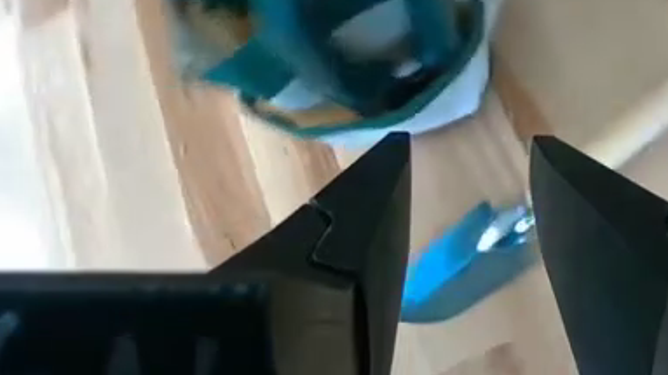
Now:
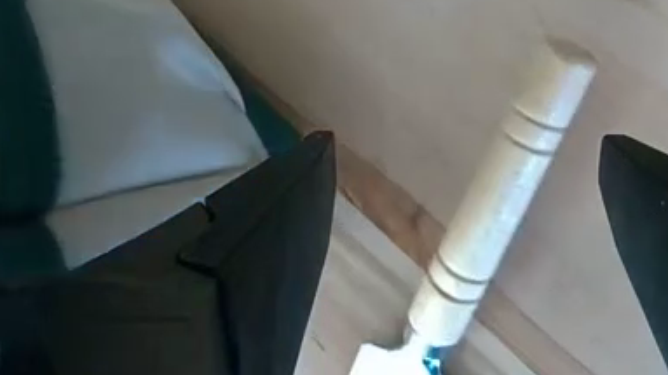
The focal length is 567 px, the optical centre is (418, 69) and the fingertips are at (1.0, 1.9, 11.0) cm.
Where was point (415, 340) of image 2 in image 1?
[519, 208]
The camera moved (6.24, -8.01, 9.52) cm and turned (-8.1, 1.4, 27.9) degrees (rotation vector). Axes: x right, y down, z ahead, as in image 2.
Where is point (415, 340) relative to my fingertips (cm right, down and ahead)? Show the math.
In image 1: (519, 208)
Lens distortion: small
With the camera's turn undone = (519, 208) rotated by (8.1, -1.4, -27.9) degrees = (537, 70)
Shift in y = 70 - 340 = -270 px
Pixels from centre = 70 - 69 = 1 px
Depth = (focal length · move down - pixels from centre · move ahead) / shift = (567 · (-8.01) - 1 · 9.52) / (-270) = (-4541.67 - 9.52) / (-270) = -4551.19 / (-270) = 16.9 cm
Right of the camera = (x - centre x) · depth / focal length = (415 - 418) · 16.9 / 567 = -0.1 cm
Down from the camera = (y - centre y) · depth / focal length = (340 - 69) · 16.9 / 567 = 8.1 cm
From the fingertips = (right, down, depth) - fingertips = (-0.1, 8.1, 16.9) - (1.0, 1.9, 11.0) = (-1.1, 6.2, 5.9) cm
Would the fingertips close on that exact spot? no
